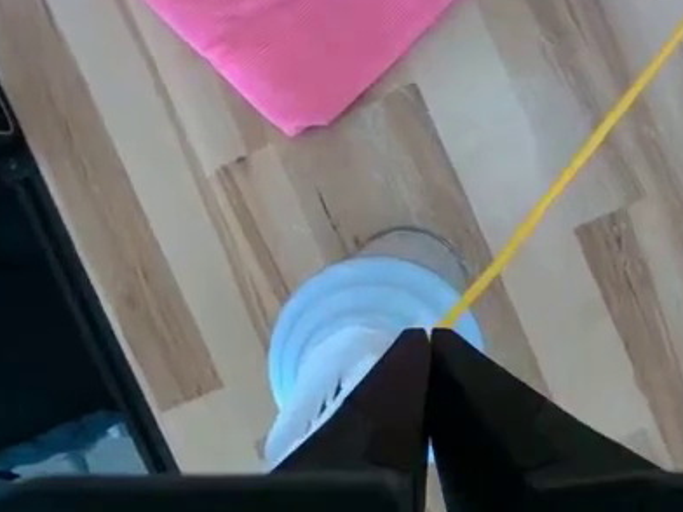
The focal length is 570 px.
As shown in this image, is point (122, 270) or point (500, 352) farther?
point (122, 270)

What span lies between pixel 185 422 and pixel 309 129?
0.627ft

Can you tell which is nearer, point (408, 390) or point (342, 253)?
point (408, 390)

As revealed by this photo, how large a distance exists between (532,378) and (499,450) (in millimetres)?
266

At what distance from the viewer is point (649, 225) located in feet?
0.953

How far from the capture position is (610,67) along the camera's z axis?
0.936 ft

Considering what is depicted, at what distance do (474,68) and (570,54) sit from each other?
50 millimetres

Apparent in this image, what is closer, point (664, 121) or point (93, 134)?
point (664, 121)

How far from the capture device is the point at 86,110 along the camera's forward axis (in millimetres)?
338

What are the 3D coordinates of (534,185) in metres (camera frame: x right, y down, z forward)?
(0.104, -0.038, 0.299)

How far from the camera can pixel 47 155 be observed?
0.345 metres

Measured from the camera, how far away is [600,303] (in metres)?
0.299

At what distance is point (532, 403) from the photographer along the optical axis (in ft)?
0.235

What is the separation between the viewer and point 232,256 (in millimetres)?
332

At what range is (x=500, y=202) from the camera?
0.993ft

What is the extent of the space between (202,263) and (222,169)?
5.6 centimetres

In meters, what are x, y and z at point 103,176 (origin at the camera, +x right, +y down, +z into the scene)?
(-0.140, -0.047, 0.341)
